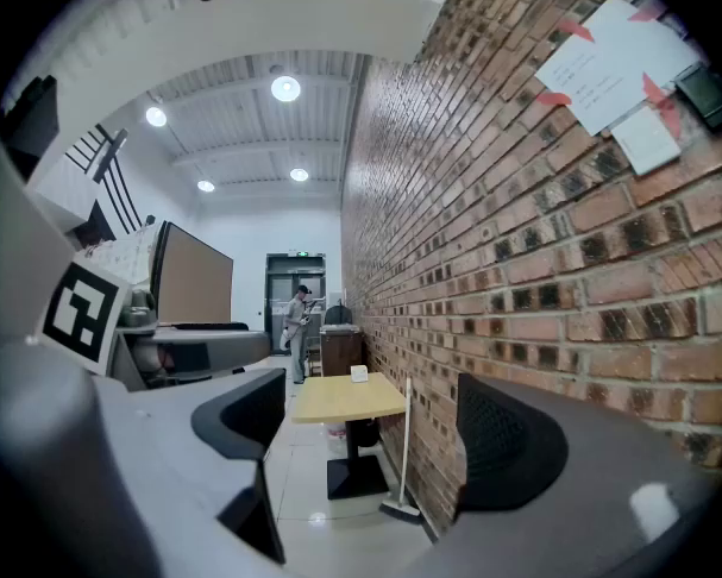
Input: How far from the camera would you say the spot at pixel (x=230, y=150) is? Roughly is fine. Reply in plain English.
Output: The image puts the spot at pixel (x=230, y=150) at a depth of 360cm.
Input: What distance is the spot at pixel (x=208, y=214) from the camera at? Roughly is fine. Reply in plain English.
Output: The range from the camera to the spot at pixel (x=208, y=214) is 503cm.
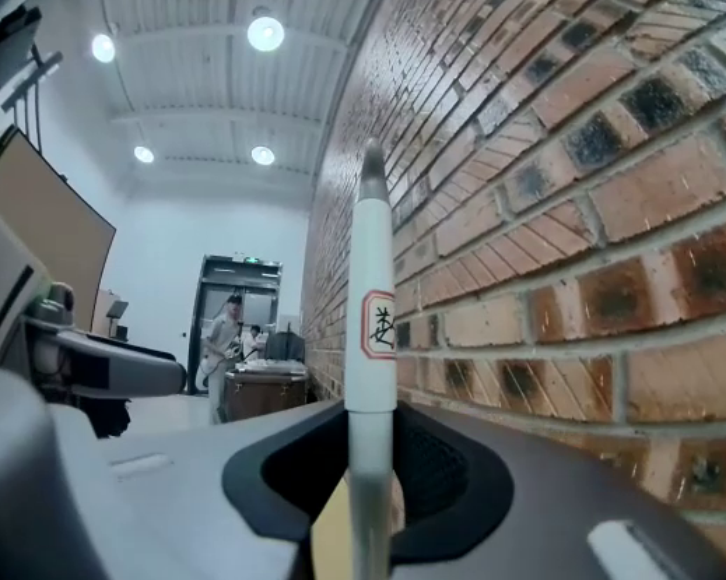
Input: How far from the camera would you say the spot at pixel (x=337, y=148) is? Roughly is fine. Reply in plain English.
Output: The image puts the spot at pixel (x=337, y=148) at a depth of 159cm.
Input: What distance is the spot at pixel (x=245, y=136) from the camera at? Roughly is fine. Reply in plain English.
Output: The range from the camera to the spot at pixel (x=245, y=136) is 405cm.
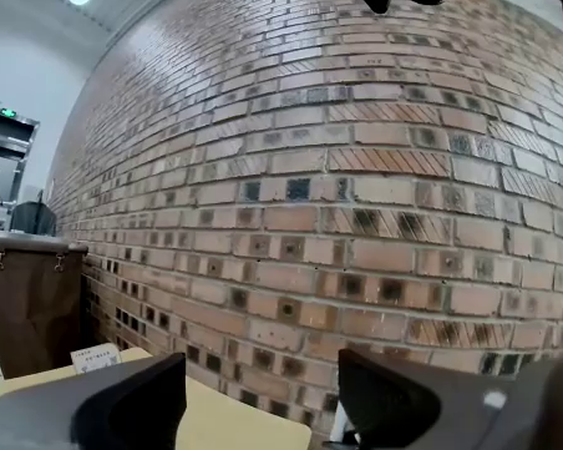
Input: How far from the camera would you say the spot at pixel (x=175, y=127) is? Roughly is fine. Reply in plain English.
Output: The image puts the spot at pixel (x=175, y=127) at a depth of 56cm.
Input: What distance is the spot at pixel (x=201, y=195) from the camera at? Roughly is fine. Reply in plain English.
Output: The range from the camera to the spot at pixel (x=201, y=195) is 46cm.
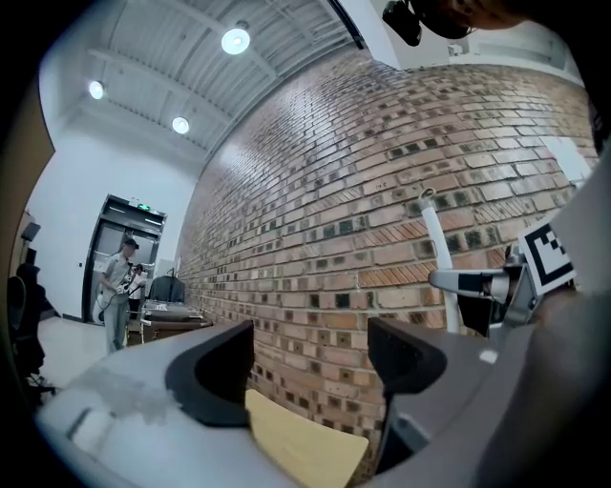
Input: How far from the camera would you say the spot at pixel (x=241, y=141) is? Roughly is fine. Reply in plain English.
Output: The image puts the spot at pixel (x=241, y=141) at a depth of 169cm.
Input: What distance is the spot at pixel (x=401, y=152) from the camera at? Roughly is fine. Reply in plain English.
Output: The range from the camera to the spot at pixel (x=401, y=152) is 41cm.
